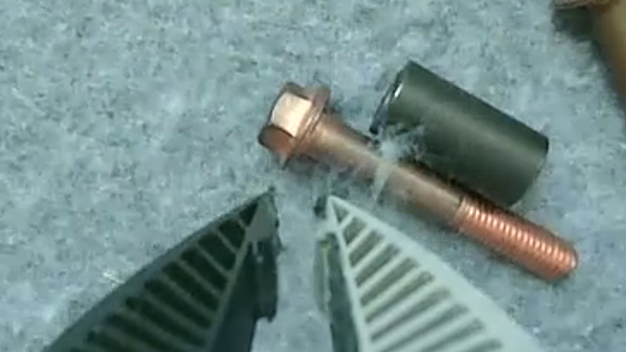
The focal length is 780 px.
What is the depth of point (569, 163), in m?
0.175
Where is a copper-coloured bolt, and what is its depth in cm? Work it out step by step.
Pixel: (302, 128)
Opposite edges: (272, 111), (565, 241)
Size in the image = √((565 - 272)² + (241 - 111)²) = 321 px
Physical size ≈ 7.1 cm
Distance from the camera = focal length · physical size / size in the image = 780 · 7.1 / 321 = 17.3 cm
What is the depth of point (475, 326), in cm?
9.8
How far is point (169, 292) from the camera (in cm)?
10.7
